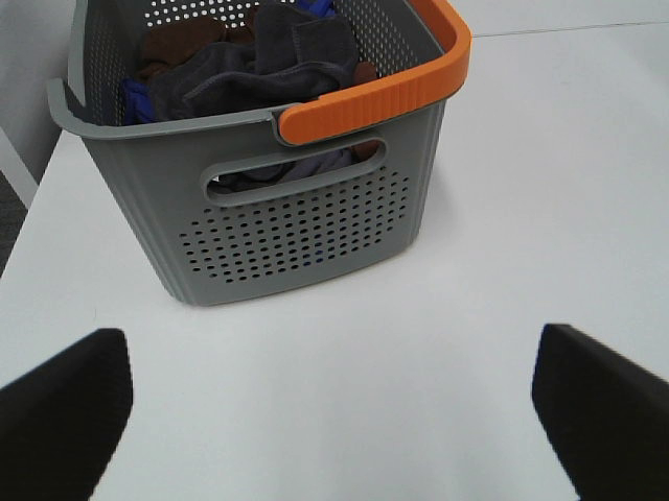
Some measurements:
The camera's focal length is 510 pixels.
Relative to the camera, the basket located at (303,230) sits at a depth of 37.5 centimetres.
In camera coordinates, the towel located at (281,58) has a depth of 53.4 centimetres.
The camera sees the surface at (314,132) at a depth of 29.6 centimetres.
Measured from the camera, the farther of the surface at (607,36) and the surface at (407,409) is the surface at (607,36).
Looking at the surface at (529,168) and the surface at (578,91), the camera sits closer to the surface at (529,168).
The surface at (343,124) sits 30.0 centimetres from the camera.
